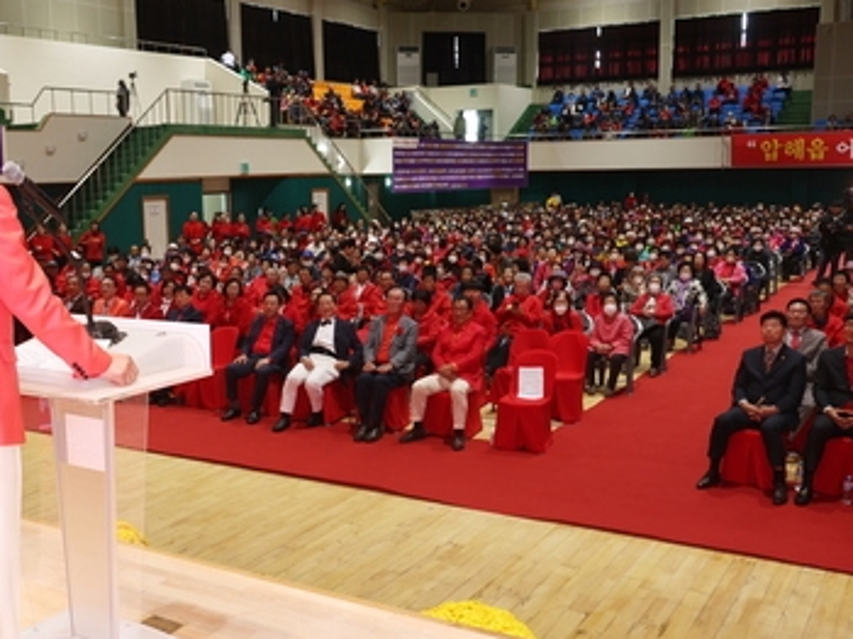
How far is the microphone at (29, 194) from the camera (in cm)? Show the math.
Edge pixels: (13, 161), (46, 227)
True size across the view ~ 19.8 cm
Apparent size = sqrt((46 - 13)**2 + (227 - 161)**2) = 74 px
Focal length ~ 980 px
Distance from the camera = focal length * true size / apparent size = 980 * 19.8 / 74 = 262.2 cm
